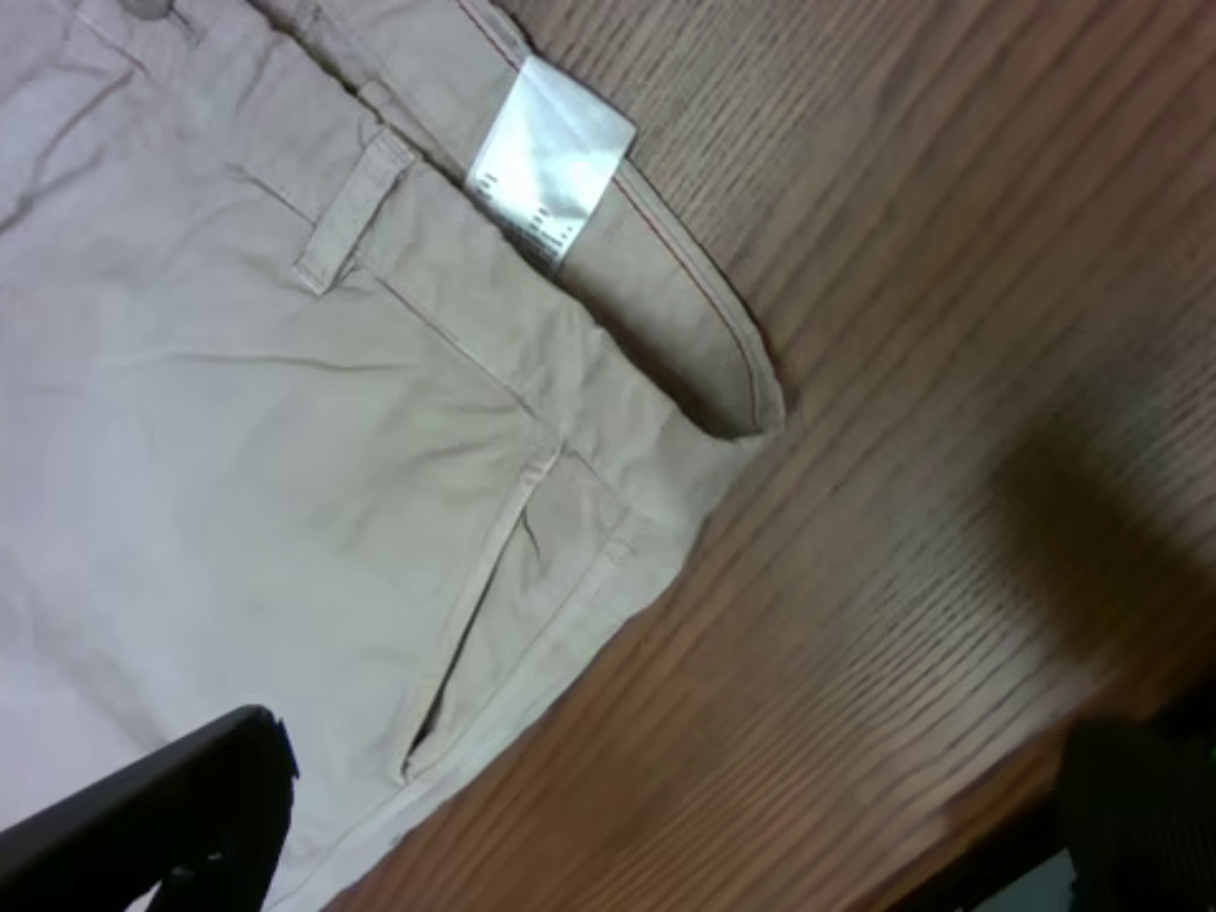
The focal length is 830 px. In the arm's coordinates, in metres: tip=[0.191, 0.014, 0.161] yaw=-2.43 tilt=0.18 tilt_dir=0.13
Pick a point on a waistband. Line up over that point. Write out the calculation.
Waistband: at (290, 127)
Spot straight below the gripper: (759, 387)
Error right in the picture: about -0.149 m
Error up in the picture: about 0.077 m
Picture right, in the arm's axes = (cos(yaw), sin(yaw)) = (cos(-2.43), sin(-2.43)) = (-0.757, -0.653)
Picture up, in the arm's axes = (-sin(yaw), cos(yaw)) = (0.653, -0.757)
Move = error right * picture right + error up * picture up = -0.149 * (-0.757, -0.653) + 0.077 * (0.653, -0.757) = (0.163, 0.039) m
Target = tip + move = (0.191, 0.014) + (0.163, 0.039) = (0.354, 0.053) m
Length of the move = sqrt(0.163^2 + 0.039^2) = 0.168 m
Lined up before the move (within 0.02 m)? 0.168 >= 0.02, so no
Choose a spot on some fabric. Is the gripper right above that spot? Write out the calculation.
Fabric: at (330, 505)
Spot straight below the gripper: (759, 387)
Error right in the picture: about -0.153 m
Error up in the picture: about -0.050 m
Picture right, in the arm's axes = (cos(yaw), sin(yaw)) = (cos(-2.43), sin(-2.43)) = (-0.757, -0.653)
Picture up, in the arm's axes = (-sin(yaw), cos(yaw)) = (0.653, -0.757)
Move = error right * picture right + error up * picture up = -0.153 * (-0.757, -0.653) + (-0.050) * (0.653, -0.757) = (0.083, 0.138) m
Target = tip + move = (0.191, 0.014) + (0.083, 0.138) = (0.274, 0.152) m
Length of the move = sqrt(0.083^2 + 0.138^2) = 0.161 m
Lined up (within 0.02 m)? 0.161 >= 0.02, so no
